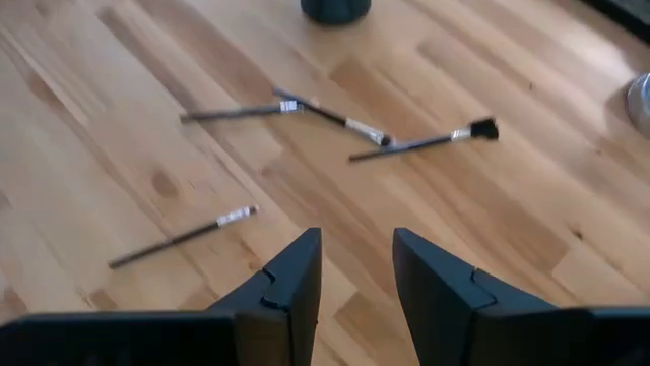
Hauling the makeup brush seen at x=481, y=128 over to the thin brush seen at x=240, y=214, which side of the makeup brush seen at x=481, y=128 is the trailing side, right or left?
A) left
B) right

B

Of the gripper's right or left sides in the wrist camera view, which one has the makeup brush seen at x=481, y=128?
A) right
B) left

A

